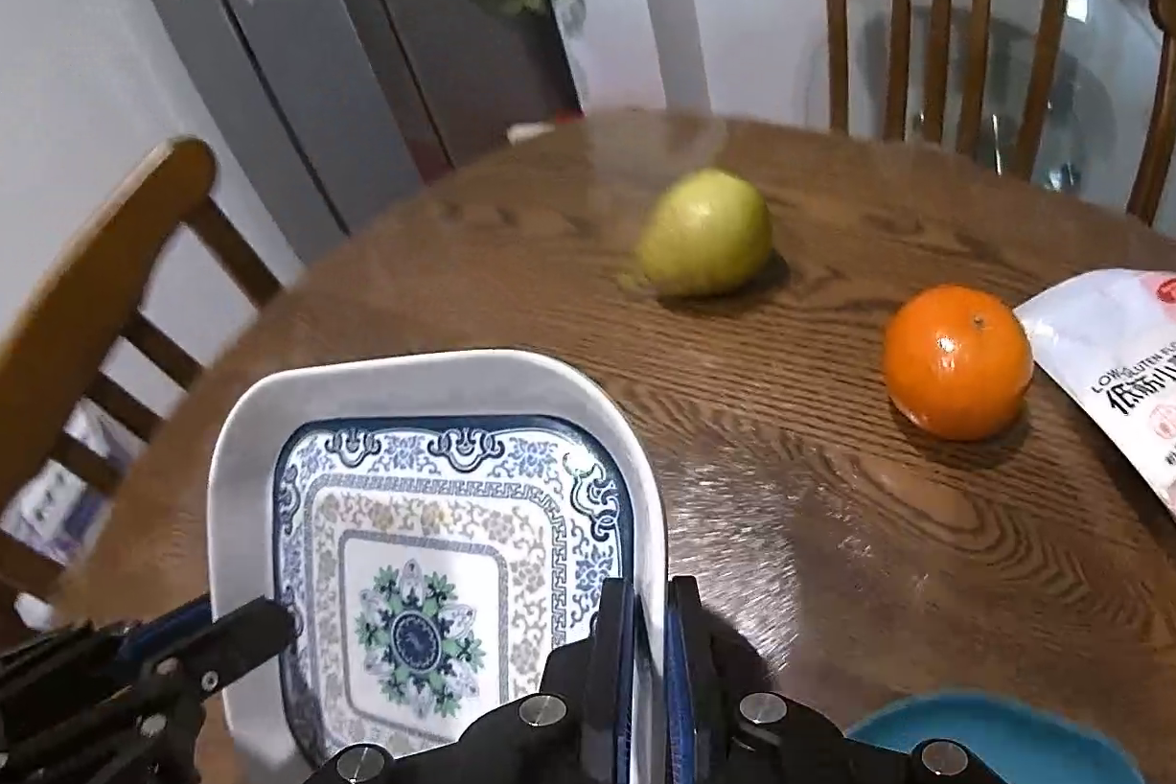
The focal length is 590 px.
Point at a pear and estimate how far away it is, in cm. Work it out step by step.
Pixel: (704, 231)
Edges: (636, 244), (772, 222)
Size in pixels = sqrt((772 - 636)**2 + (244 - 222)**2) = 138 px
Actual size ~ 6.3 cm
Distance from the camera = focal length * actual size / size in pixels = 590 * 6.3 / 138 = 26.9 cm
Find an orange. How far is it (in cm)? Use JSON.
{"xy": [956, 360], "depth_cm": 18.6}
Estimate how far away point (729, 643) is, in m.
0.191
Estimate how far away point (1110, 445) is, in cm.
19.9
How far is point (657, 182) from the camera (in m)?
0.352
